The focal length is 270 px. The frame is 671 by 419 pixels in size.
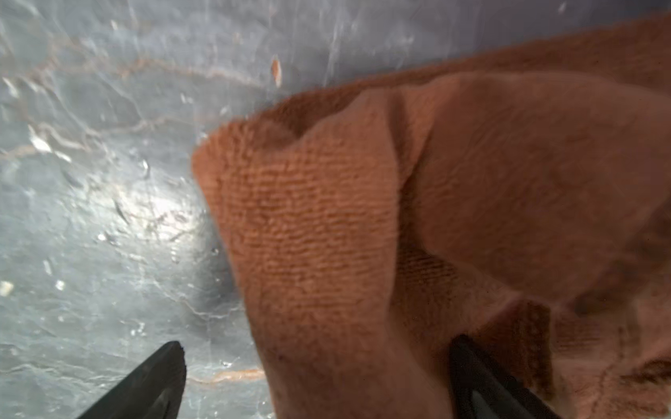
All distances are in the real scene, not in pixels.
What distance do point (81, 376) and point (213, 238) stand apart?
82 mm

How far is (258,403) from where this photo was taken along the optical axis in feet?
0.381

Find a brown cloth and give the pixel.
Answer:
(433, 188)

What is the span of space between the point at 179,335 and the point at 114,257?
0.037m

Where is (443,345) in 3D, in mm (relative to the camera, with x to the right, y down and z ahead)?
(35, 42, 90)

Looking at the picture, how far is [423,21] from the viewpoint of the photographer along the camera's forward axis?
83 mm

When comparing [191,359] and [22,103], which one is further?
[191,359]

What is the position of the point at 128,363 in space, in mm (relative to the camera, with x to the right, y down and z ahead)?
(-85, 59, 102)

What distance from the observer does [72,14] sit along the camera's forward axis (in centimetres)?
6.9

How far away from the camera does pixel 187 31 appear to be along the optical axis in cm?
7.4

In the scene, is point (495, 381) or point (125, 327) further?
point (125, 327)

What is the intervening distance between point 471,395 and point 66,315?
0.146 metres

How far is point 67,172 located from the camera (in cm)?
7.9

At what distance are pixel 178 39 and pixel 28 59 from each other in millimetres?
43

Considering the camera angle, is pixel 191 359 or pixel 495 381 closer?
pixel 495 381

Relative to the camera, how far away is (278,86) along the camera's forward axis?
82 mm

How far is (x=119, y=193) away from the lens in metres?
0.083

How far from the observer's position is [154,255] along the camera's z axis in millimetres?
91
